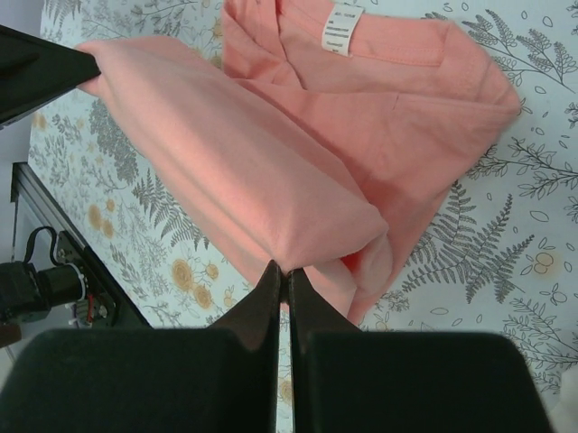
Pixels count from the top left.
<question>Would you say the spot at (209, 130) lies more than 9 inches from where the camera is?
A. No
B. Yes</question>
<answer>A.</answer>
<question>Please compute the straight-line distance between the spot at (529, 110) and the spot at (71, 290).
A. 15.6 inches
B. 24.4 inches</question>
<answer>B.</answer>
<question>Which object has the greater depth, the spot at (321, 135) or the spot at (77, 304)?
A. the spot at (321, 135)
B. the spot at (77, 304)</question>
<answer>B.</answer>
<question>What's the difference between how far the spot at (71, 290) is and how far the spot at (529, 110) is from the camera?
A. 13.5 inches
B. 6.2 inches</question>
<answer>A.</answer>
<question>Can you tell if the spot at (33, 198) is closer to the camera than the spot at (287, 21)?
A. No
B. Yes</question>
<answer>A.</answer>
<question>Judging from the image, how far is the spot at (77, 304) from the spot at (321, 135)?
A. 44.9 inches
B. 89.3 inches
C. 11.4 inches
D. 22.6 inches</question>
<answer>D.</answer>
